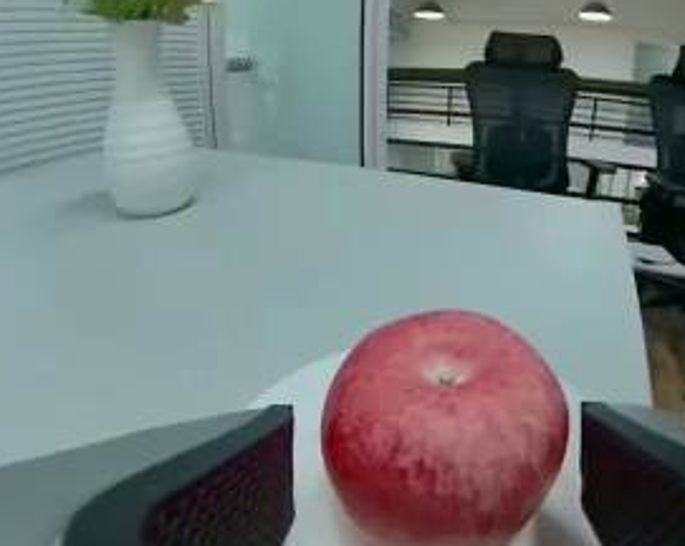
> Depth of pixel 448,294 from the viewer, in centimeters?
24.9 centimeters
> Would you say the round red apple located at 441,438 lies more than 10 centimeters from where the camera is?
no
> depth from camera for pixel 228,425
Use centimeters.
8.4 centimeters
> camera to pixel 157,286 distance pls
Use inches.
11.3 inches
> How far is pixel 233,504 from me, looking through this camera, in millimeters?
73 millimeters
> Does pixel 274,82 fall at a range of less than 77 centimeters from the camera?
no
